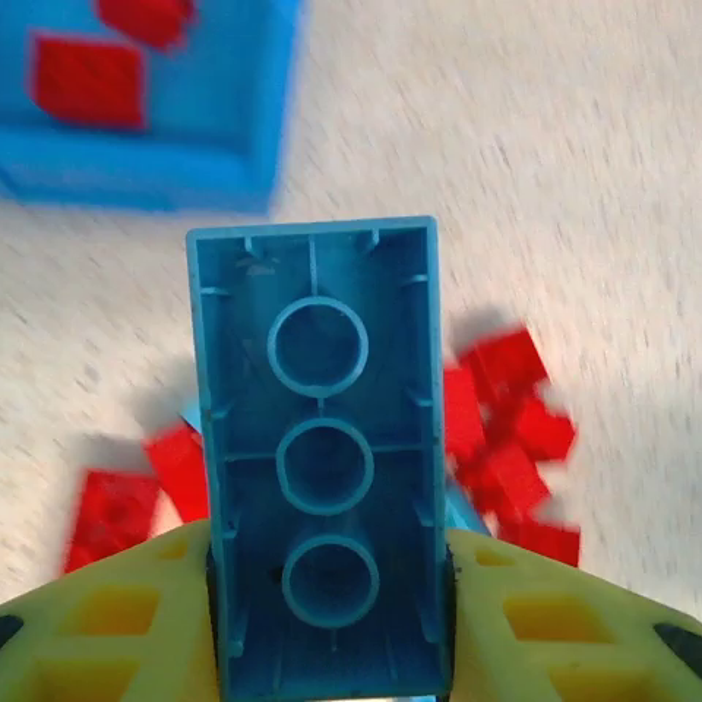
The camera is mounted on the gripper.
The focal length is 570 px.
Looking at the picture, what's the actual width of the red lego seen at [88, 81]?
4.9 centimeters
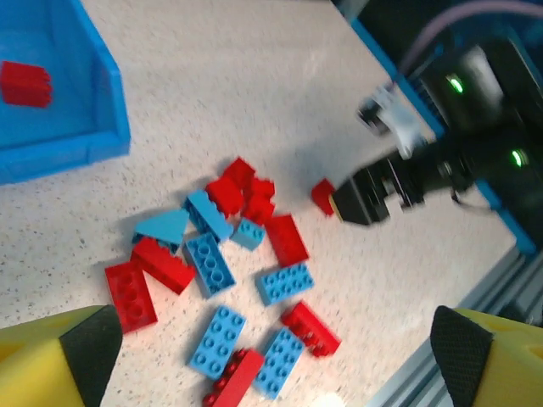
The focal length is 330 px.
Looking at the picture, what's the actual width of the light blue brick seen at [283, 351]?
3.2 centimeters
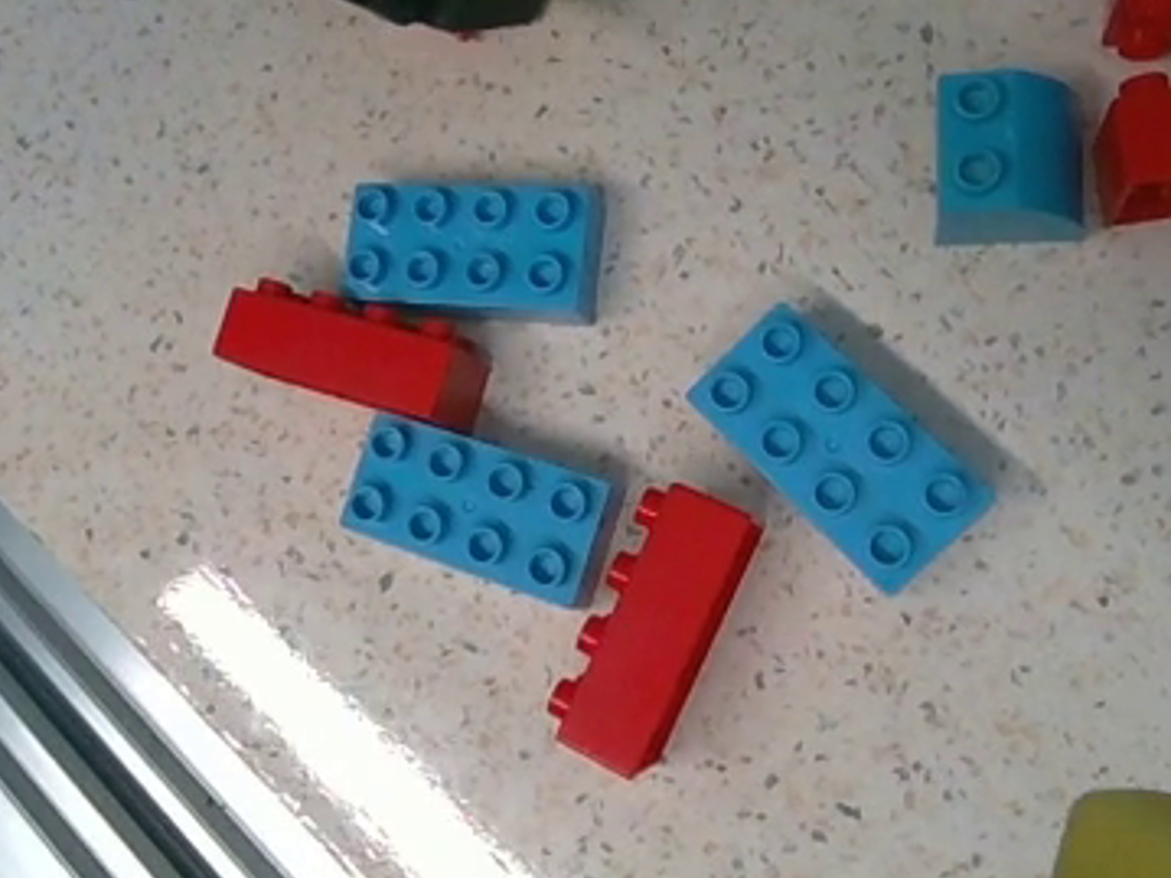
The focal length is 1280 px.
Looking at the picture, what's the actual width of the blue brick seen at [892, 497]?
3.1 centimeters
